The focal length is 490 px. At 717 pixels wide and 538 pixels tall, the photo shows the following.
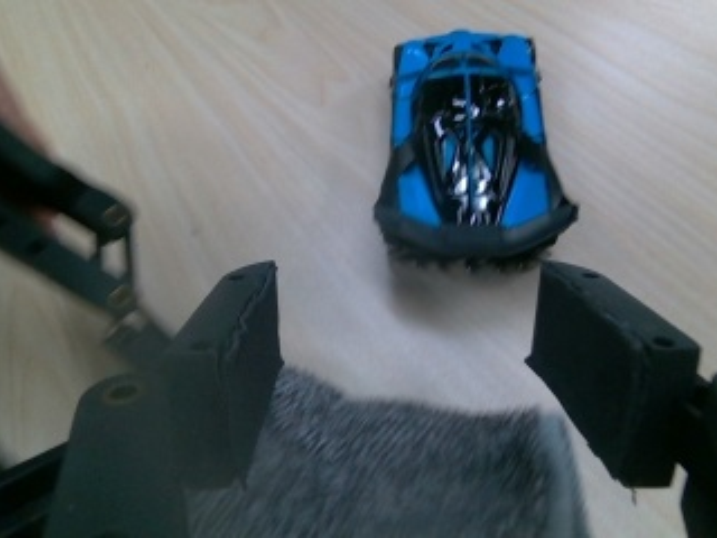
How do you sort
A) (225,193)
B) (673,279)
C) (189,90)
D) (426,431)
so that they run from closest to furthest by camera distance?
1. (426,431)
2. (673,279)
3. (225,193)
4. (189,90)

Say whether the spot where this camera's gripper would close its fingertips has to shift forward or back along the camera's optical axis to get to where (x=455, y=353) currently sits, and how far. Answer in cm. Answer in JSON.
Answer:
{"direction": "forward", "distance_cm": 5.9}

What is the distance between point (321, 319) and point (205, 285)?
0.174 feet

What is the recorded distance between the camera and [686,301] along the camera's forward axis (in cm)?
17.0

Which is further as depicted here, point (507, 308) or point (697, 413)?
point (507, 308)

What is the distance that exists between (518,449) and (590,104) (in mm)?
170

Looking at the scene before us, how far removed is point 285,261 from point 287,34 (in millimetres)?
170

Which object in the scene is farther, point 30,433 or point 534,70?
point 534,70

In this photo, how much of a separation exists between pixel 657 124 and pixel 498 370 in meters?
0.143

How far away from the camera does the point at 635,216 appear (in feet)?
0.631

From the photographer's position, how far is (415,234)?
6.38 inches

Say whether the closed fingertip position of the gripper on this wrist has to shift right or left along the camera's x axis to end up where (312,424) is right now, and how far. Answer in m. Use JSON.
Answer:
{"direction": "left", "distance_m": 0.025}

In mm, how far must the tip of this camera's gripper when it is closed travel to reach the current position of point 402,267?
82

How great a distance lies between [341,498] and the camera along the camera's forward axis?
0.461 ft

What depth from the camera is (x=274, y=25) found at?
306 millimetres

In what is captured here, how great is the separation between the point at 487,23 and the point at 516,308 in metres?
0.186

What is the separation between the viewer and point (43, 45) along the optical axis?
13.13 inches

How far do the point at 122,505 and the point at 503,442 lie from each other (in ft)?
0.401

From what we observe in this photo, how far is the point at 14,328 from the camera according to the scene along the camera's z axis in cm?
20.3

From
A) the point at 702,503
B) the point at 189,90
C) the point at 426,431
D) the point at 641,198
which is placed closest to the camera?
the point at 702,503

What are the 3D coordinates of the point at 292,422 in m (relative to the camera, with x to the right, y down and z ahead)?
(-0.022, 0.051, 0.162)

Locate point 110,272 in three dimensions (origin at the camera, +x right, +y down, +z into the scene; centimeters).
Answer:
(-6.7, 0.1, 13.2)

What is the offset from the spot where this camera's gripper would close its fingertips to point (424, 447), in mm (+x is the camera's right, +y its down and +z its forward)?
(10, 48, 37)

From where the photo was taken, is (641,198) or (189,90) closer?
(641,198)

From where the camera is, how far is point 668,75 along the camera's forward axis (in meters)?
0.234

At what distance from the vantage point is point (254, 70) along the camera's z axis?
11.11 inches

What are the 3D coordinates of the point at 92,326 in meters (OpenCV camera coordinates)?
(-0.108, 0.023, 0.198)
